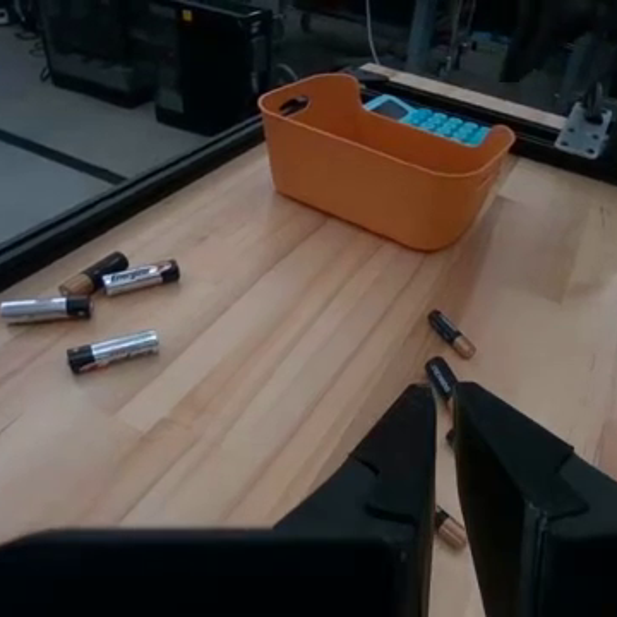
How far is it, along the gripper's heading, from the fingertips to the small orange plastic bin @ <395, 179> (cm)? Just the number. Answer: 34
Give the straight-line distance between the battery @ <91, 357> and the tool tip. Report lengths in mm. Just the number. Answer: 275
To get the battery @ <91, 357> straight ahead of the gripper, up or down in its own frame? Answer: down
